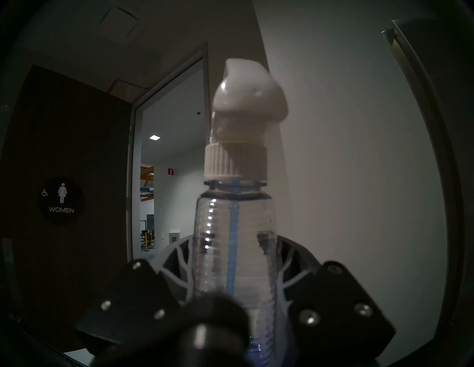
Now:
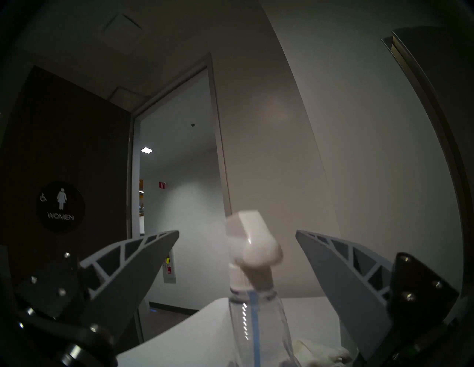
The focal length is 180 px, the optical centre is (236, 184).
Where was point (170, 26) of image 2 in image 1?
[166, 15]
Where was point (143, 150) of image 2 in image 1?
[151, 138]
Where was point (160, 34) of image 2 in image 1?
[157, 24]
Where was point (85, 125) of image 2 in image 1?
[85, 120]
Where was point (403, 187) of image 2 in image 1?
[380, 228]
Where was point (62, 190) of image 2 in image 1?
[63, 185]
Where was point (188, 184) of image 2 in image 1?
[195, 172]
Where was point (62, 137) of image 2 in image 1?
[62, 133]
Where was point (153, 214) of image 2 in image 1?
[162, 199]
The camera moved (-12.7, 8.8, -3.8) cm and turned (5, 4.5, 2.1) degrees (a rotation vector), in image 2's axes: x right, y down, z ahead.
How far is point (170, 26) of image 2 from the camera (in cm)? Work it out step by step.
Match in image 1: (166, 15)
Lens distortion: too large to triangulate
Depth: about 110.1 cm
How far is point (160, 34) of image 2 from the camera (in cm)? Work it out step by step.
Match in image 1: (157, 24)
Lens distortion: too large to triangulate
Depth: about 114.8 cm
